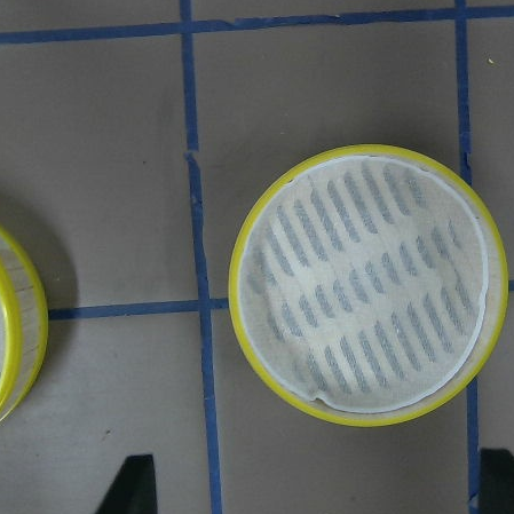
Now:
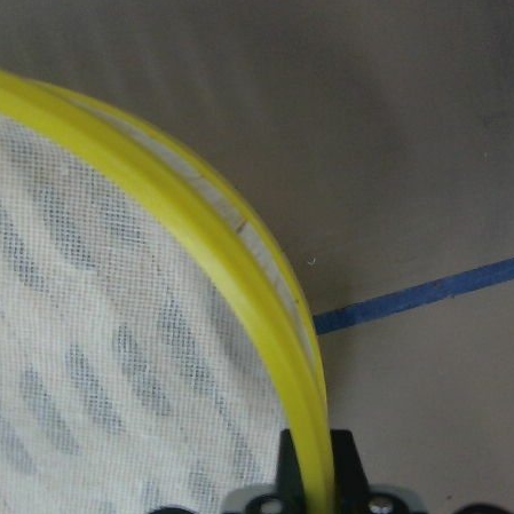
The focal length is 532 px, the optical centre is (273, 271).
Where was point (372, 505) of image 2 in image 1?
on the gripper
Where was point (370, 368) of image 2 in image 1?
[77, 344]
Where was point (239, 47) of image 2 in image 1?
[43, 166]
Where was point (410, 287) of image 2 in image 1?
[106, 305]
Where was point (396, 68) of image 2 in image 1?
[117, 194]
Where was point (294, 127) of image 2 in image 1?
[62, 210]
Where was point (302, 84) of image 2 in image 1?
[70, 191]
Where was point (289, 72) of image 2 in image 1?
[64, 184]
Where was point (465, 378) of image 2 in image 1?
[127, 361]
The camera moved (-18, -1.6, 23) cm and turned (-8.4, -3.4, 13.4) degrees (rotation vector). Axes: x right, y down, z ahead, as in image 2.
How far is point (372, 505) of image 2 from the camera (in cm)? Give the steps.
In image 1: it moves with the camera, so can't triangulate
Depth ≈ 11.2 cm
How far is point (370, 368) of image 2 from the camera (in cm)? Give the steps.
In image 1: (77, 344)
Lens distortion: small
Without the rotation = (77, 344) rotated by (8.4, 3.4, -13.4) degrees = (127, 304)
Shift in x = 127 - 370 = -243 px
Pixels from centre = 127 - 273 = -146 px
Depth = (focal length · move right - pixels from centre · move ahead) / shift = (532 · (-18) - (-146) · 23) / (-243) = (-9576 - (-3358)) / (-243) = -6218 / (-243) = 25.6 cm
